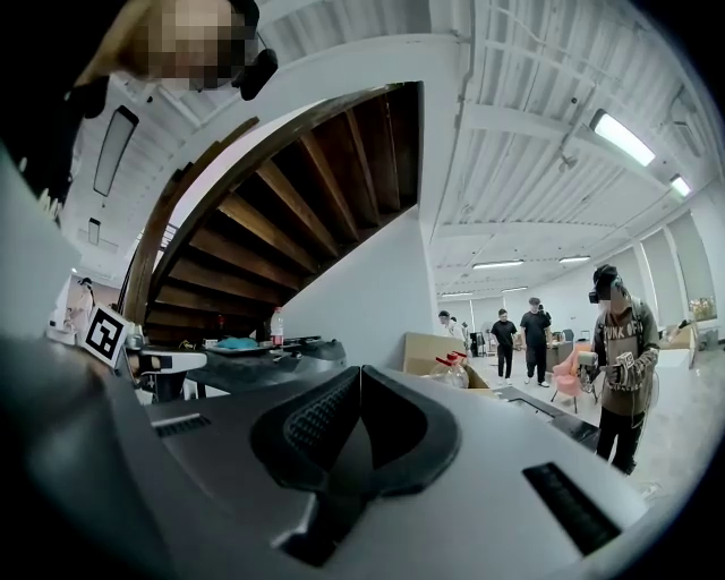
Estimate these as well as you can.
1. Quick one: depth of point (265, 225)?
About 1014 mm.
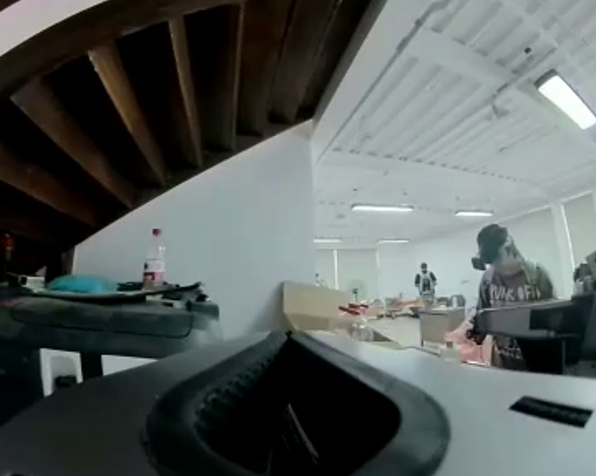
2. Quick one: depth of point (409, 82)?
About 1674 mm.
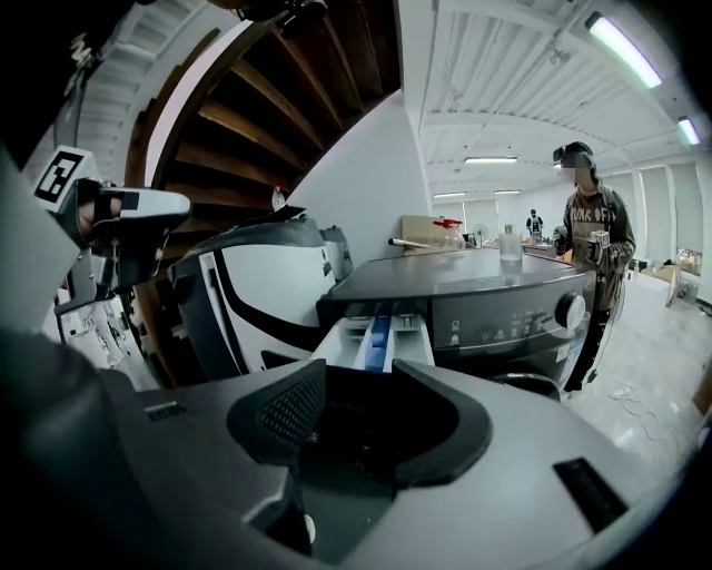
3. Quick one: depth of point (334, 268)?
About 1172 mm.
